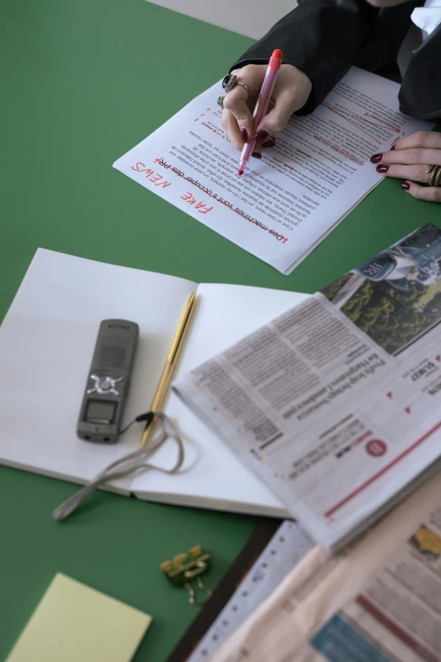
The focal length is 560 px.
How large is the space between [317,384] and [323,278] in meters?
0.23

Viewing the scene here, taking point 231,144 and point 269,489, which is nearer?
point 269,489

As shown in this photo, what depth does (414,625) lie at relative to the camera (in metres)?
0.50

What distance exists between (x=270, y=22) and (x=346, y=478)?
1014mm

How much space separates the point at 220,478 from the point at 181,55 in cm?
82

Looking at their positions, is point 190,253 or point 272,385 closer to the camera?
point 272,385

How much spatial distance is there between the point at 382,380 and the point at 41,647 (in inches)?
16.8

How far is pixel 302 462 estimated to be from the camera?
0.56 m

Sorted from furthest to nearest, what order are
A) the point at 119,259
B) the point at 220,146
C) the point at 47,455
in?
the point at 220,146, the point at 119,259, the point at 47,455

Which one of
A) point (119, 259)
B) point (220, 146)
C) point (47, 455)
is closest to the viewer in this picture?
point (47, 455)

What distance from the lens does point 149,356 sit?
681mm

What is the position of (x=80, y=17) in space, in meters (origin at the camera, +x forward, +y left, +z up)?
(1.08, 0.27, 0.60)

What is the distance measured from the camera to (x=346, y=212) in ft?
2.85

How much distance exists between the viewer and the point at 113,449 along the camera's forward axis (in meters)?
0.61

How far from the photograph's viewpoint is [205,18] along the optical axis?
114 cm

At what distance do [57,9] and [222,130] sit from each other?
45 centimetres

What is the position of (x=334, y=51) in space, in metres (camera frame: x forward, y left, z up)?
(1.01, -0.21, 0.50)

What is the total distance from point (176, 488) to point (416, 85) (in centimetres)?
80

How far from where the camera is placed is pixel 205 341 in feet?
2.28

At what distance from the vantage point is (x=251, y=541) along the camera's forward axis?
584 millimetres

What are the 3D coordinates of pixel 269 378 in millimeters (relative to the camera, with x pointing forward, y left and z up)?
(609, -53, -51)

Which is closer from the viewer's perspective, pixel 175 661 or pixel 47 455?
pixel 175 661

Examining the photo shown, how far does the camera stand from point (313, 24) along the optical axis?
1.00 metres
